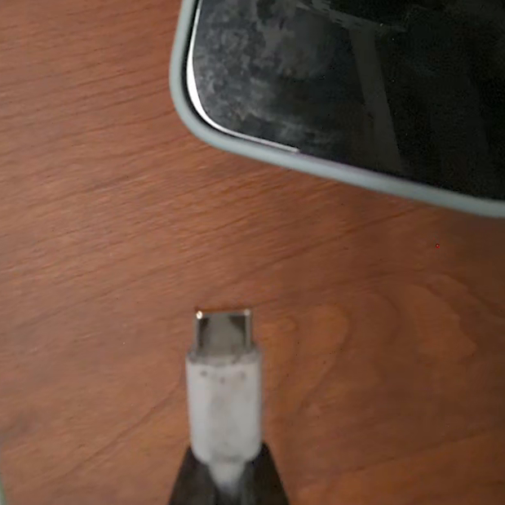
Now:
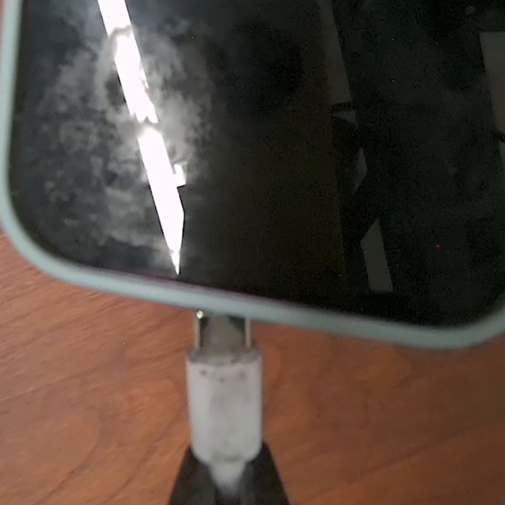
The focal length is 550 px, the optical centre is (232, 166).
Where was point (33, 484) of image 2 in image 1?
[121, 414]
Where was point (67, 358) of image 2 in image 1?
[157, 302]
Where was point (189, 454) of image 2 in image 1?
on the gripper
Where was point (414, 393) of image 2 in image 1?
[477, 372]
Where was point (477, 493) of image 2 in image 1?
out of view
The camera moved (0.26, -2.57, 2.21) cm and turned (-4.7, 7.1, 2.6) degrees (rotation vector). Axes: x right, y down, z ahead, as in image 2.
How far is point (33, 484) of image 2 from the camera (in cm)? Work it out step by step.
In image 1: (121, 414)
Lens distortion: small, but non-square pixels can throw off triangulation
Depth ≈ 17.6 cm
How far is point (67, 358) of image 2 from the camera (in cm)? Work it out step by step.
In image 1: (157, 302)
Lens distortion: small, but non-square pixels can throw off triangulation
Depth ≈ 17.4 cm
